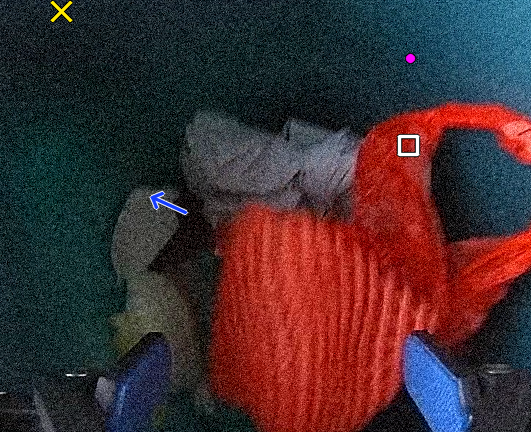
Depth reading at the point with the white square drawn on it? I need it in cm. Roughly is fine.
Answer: 24 centimeters
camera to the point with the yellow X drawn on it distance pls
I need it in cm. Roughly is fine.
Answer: 18 centimeters
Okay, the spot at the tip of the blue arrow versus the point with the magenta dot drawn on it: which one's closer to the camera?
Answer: the point with the magenta dot drawn on it
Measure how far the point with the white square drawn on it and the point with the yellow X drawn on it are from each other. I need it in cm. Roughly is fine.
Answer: 16 centimeters
